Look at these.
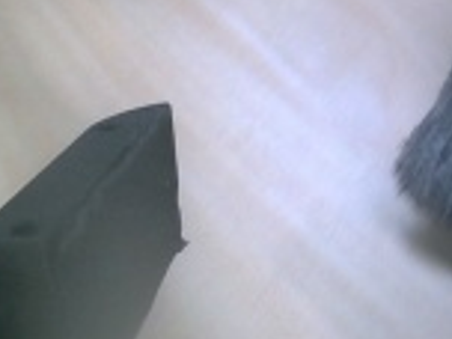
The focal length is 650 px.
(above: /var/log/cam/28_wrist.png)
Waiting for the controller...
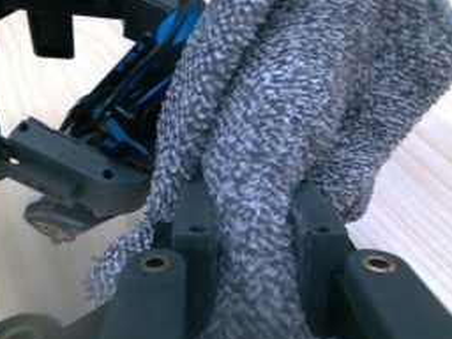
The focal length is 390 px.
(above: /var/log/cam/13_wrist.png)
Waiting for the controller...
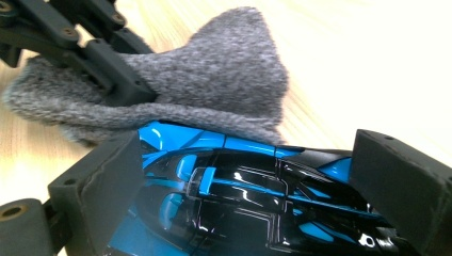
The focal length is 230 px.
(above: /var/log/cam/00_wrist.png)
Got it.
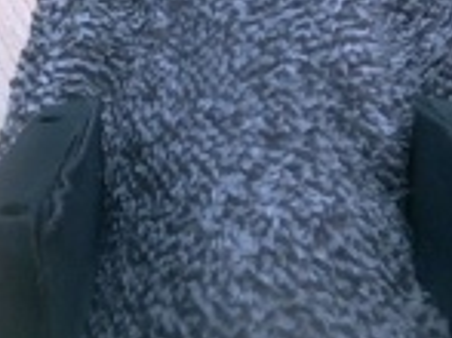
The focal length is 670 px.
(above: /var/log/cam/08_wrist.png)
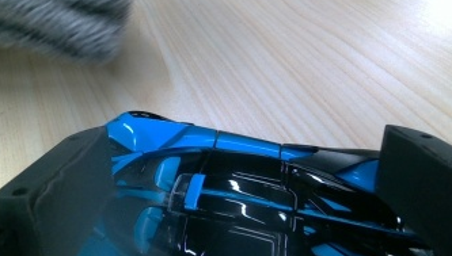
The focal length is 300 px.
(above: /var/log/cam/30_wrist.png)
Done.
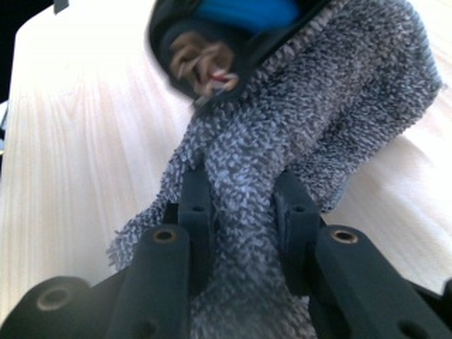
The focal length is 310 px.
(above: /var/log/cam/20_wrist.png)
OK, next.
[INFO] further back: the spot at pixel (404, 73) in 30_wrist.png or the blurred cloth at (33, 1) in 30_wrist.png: spot at pixel (404, 73) in 30_wrist.png
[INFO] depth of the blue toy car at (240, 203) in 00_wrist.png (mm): 84
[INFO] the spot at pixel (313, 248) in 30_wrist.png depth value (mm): 82
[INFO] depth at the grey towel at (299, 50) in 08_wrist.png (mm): 96
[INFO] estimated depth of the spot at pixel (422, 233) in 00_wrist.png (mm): 58
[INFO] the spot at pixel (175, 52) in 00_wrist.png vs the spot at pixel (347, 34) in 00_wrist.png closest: spot at pixel (175, 52) in 00_wrist.png
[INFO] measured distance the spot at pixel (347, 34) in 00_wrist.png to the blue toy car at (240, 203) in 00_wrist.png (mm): 204
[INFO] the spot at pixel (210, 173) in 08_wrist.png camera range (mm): 89
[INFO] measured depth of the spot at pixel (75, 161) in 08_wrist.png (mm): 80
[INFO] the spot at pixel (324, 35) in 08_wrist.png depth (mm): 97
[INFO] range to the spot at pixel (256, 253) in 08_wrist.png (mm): 82
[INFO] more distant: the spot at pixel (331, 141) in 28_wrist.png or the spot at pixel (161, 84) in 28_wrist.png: spot at pixel (161, 84) in 28_wrist.png
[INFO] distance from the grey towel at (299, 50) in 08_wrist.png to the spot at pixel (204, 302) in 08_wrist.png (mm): 39
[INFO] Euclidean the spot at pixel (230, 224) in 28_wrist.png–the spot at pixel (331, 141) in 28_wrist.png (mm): 35
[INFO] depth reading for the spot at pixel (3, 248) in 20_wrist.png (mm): 195
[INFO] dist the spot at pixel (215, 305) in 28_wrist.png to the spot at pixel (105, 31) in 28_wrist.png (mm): 103
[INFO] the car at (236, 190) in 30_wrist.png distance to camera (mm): 88
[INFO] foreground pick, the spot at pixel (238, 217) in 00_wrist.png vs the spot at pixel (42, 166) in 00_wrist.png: spot at pixel (238, 217) in 00_wrist.png
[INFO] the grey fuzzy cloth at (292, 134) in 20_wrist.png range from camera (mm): 94
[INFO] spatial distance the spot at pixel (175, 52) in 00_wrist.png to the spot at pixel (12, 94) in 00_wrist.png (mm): 87
